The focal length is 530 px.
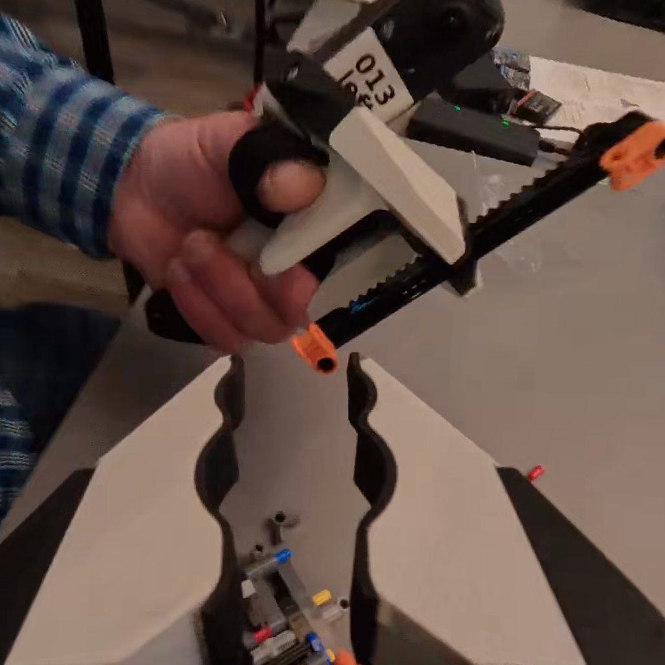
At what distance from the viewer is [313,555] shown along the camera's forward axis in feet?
0.83

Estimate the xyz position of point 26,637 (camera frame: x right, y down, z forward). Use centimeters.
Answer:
(-3.8, 3.8, 5.8)

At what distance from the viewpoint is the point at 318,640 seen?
0.21 metres

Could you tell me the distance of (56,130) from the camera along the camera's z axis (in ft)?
0.90

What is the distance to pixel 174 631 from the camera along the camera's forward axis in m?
0.06

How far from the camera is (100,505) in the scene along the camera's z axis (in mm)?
79

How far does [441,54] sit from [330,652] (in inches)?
10.55

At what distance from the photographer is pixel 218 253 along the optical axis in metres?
0.23

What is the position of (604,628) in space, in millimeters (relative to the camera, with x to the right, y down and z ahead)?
(34, 38, 65)

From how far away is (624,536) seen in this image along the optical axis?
0.29 meters

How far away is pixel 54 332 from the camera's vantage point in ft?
1.14

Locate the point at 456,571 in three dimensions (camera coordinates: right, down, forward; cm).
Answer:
(1.7, 3.4, 7.2)

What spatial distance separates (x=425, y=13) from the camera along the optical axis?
254mm
